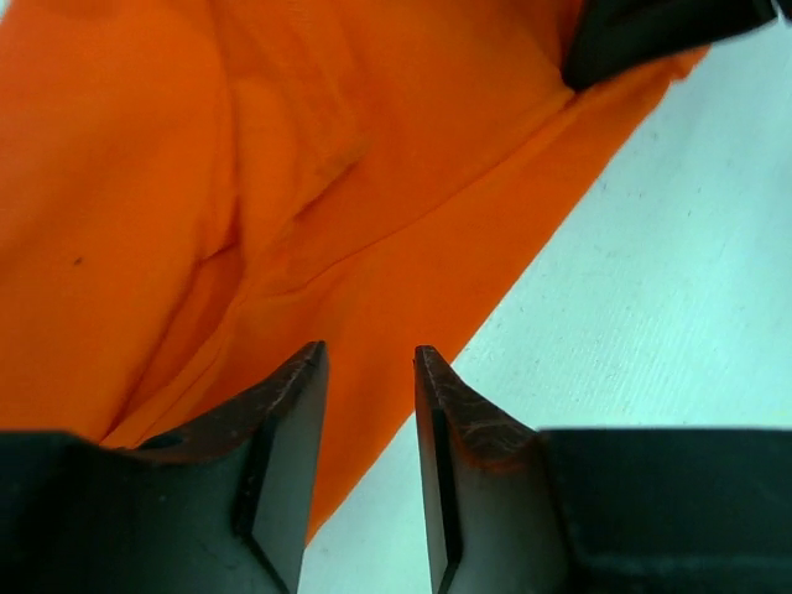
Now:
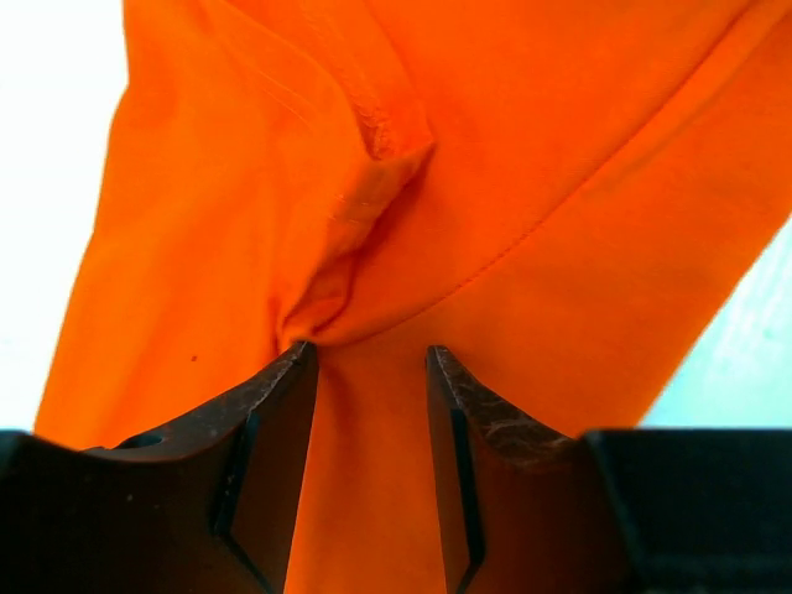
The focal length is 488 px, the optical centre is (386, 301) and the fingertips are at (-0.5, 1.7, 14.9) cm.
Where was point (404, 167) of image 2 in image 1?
[353, 154]
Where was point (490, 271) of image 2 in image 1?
[396, 236]
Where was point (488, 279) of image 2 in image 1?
[391, 239]
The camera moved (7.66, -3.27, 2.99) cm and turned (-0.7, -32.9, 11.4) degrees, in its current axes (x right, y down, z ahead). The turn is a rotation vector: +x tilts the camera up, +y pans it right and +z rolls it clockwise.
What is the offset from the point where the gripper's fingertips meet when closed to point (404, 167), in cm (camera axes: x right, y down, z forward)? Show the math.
Same point in image 1: (353, 154)
Lens distortion: small
Corrected for the turn = (353, 154) rotated by (0.7, 32.9, -11.4) degrees = (619, 109)
Disparity in x = 619 - 404 = 215 px
Pixels from centre = 619 - 386 = 233 px
Depth = (focal length · move right - pixels from centre · move ahead) / disparity = (488 · 7.66 - 233 · 2.99) / 215 = (3738.08 - 696.67) / 215 = 3041.41 / 215 = 14.1 cm
Right of the camera = (x - centre x) · depth / focal length = (404 - 386) · 14.1 / 488 = 0.5 cm
Down from the camera = (y - centre y) · depth / focal length = (167 - 301) · 14.1 / 488 = -3.9 cm
Offset = (right, down, depth) - fingertips = (0.5, -3.9, 14.1) - (-0.5, 1.7, 14.9) = (1.0, -5.6, -0.8) cm
Between the fingers? no
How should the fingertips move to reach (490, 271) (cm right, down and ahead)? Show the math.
Same point in image 1: (396, 236)
Lens distortion: small
Corrected for the turn = (396, 236) rotated by (0.7, 32.9, -11.4) degrees = (696, 183)
Disparity in x = 696 - 490 = 206 px
Pixels from centre = 696 - 386 = 310 px
Depth = (focal length · move right - pixels from centre · move ahead) / disparity = (488 · 7.66 - 310 · 2.99) / 206 = (3738.08 - 926.9) / 206 = 2811.18 / 206 = 13.6 cm
Right of the camera = (x - centre x) · depth / focal length = (490 - 386) · 13.6 / 488 = 2.9 cm
Down from the camera = (y - centre y) · depth / focal length = (271 - 301) · 13.6 / 488 = -0.8 cm
Offset = (right, down, depth) - fingertips = (2.9, -0.8, 13.6) - (-0.5, 1.7, 14.9) = (3.4, -2.5, -1.3) cm
Between the fingers? no
